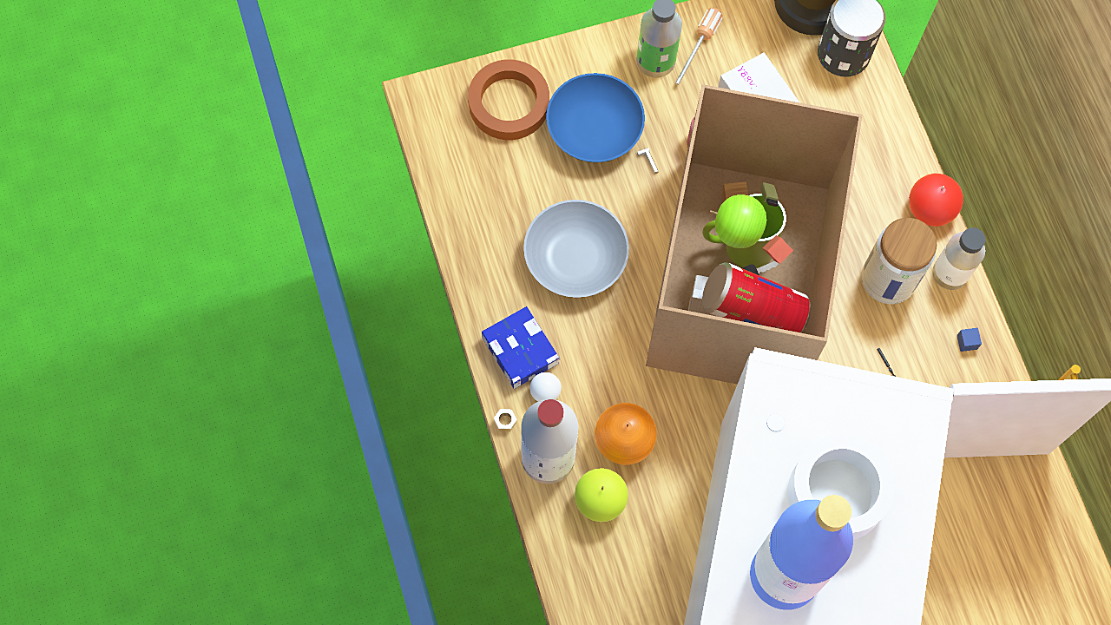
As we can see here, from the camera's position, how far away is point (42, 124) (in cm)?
294.5

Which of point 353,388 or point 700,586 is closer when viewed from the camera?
point 353,388

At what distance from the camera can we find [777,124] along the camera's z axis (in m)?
2.090

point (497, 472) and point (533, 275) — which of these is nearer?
point (533, 275)

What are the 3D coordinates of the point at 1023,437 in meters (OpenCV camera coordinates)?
(0.574, 0.154, 2.032)

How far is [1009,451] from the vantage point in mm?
2094

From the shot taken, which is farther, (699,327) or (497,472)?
(497,472)

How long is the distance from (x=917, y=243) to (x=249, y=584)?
1240 millimetres

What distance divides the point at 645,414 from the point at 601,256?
0.805 feet

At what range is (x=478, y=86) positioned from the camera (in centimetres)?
225.3

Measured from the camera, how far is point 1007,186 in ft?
8.352

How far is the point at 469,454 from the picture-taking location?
2.755 meters

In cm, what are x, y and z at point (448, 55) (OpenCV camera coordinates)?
(-19.4, -46.7, 300.6)

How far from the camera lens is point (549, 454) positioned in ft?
6.418

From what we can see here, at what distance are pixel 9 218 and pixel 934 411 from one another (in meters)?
1.745

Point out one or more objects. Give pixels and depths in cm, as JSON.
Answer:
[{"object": "cube", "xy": [778, 249], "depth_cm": 207.0}, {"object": "plug", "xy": [769, 194], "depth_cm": 209.9}]

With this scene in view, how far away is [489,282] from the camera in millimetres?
2182

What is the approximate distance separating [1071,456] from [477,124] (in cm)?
108.8
